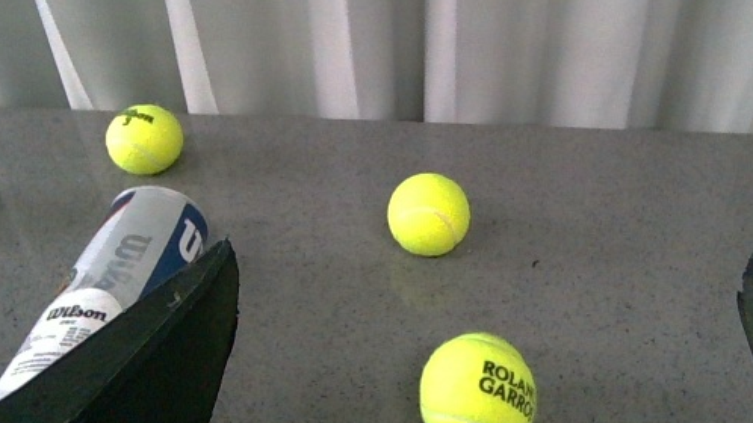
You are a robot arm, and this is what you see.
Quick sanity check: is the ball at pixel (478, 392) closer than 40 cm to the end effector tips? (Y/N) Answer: Y
